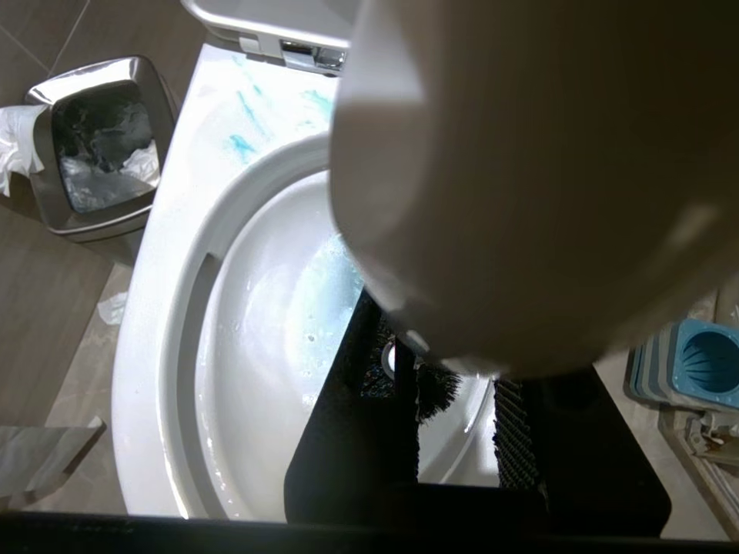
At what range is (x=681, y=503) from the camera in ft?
2.354

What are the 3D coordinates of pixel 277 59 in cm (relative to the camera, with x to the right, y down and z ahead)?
(-8.7, -20.7, 47.9)

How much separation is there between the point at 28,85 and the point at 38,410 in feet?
1.629

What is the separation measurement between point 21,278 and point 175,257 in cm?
43.1

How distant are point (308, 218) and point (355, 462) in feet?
1.595

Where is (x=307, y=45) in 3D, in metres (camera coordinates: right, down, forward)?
(-0.055, -0.206, 0.446)

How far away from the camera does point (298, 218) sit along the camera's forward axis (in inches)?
21.33

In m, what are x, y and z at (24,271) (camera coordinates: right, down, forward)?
(-0.487, -0.008, 0.732)

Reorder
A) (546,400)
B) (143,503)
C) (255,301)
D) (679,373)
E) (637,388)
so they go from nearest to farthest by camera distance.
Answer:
(546,400)
(143,503)
(255,301)
(679,373)
(637,388)

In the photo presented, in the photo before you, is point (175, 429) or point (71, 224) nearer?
point (175, 429)

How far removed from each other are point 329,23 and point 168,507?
0.404 meters

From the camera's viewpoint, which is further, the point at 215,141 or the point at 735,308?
the point at 735,308

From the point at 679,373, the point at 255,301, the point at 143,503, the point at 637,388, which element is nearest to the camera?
the point at 143,503

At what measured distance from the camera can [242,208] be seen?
1.595ft

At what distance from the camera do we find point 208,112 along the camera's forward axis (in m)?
0.474

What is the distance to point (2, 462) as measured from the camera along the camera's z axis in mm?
646

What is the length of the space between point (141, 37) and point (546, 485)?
93.9 cm

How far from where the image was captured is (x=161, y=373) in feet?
1.380

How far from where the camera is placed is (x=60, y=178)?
2.027ft

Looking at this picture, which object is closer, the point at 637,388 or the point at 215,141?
the point at 215,141

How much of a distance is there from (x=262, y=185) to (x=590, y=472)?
0.452m

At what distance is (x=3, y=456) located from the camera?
0.644 meters

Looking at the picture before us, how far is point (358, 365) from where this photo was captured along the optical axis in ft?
0.305
